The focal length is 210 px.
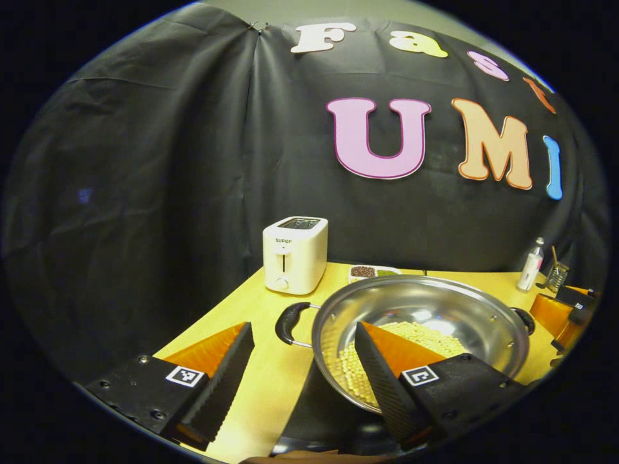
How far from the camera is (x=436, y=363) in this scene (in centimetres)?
6.5

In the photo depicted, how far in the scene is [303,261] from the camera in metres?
0.43

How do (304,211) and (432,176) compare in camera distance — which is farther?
(304,211)

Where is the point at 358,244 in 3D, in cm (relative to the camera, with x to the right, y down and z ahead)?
(15.9, 4.6, 65.0)

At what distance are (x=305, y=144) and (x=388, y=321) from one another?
23.75 inches

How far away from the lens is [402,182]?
558mm

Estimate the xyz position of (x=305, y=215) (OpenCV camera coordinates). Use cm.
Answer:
(-1.4, -6.1, 67.3)

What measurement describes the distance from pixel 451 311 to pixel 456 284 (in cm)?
5.1

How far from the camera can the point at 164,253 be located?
44.5cm

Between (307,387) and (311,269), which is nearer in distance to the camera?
(307,387)

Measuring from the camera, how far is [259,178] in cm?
64.3

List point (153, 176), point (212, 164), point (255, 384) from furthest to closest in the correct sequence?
point (212, 164) > point (153, 176) > point (255, 384)

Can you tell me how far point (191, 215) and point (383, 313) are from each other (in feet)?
1.82

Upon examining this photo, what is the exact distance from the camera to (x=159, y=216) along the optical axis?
41.7cm

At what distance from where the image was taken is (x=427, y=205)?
1.798ft

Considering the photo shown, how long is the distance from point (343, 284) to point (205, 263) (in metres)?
0.42

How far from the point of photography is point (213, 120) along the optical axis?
0.52 meters

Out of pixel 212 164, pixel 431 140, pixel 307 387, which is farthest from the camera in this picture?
pixel 212 164

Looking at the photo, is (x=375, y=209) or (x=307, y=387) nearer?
(x=307, y=387)

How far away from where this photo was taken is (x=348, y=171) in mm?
603

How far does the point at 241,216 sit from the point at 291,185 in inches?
8.03

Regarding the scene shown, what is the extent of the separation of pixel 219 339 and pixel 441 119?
29.07 inches

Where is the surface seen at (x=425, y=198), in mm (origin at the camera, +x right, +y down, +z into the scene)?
(351, -117, 543)
